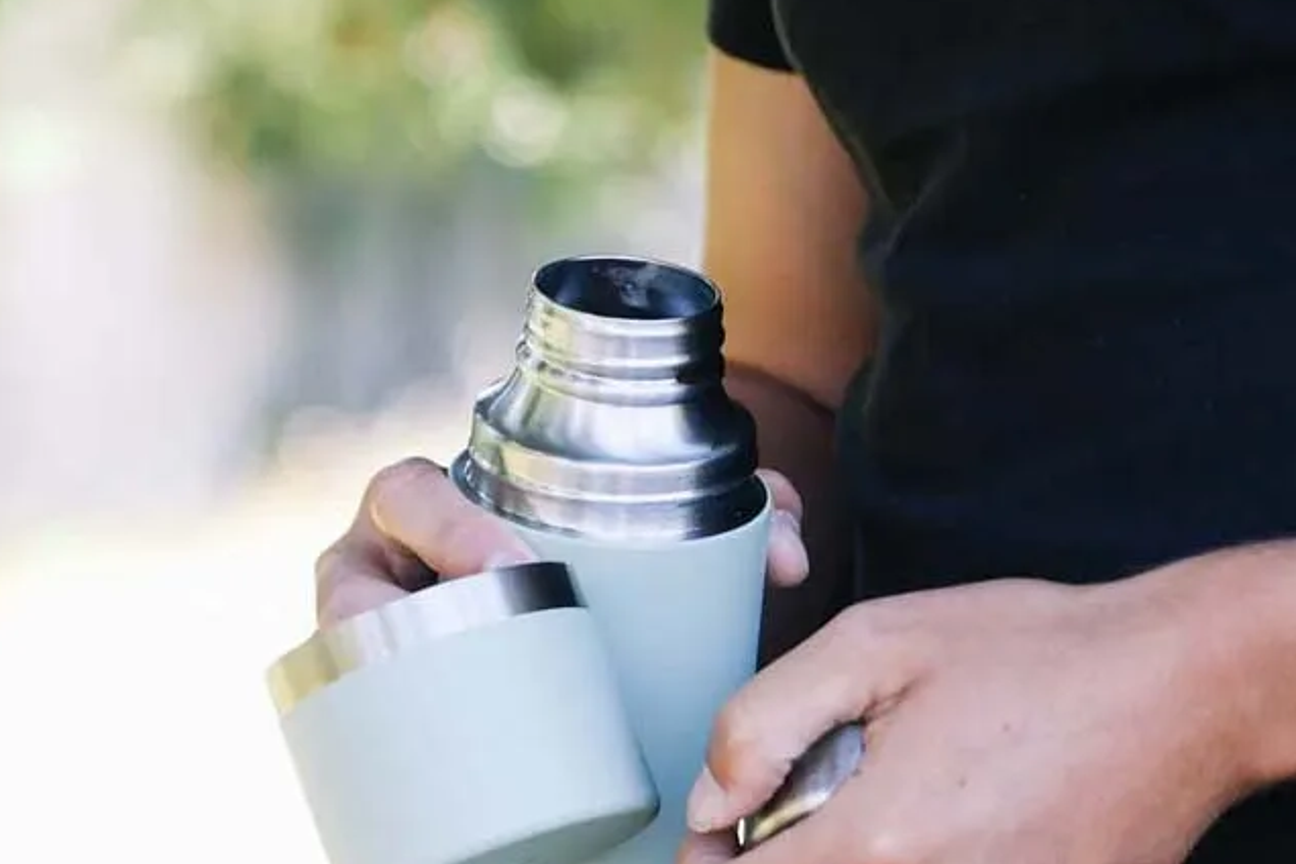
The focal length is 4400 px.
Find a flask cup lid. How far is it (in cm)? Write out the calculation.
Pixel: (461, 744)
Edges: (310, 801), (616, 685)
Size in the image = √((616 − 310)² + (801 − 685)²) = 327 px
Real size ≈ 7.2 cm
Distance from the camera = focal length × real size ÷ size in the image = 4400 × 7.2 ÷ 327 = 96.9 cm
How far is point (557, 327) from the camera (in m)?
0.999
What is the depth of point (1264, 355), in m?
1.004
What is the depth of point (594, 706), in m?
0.978
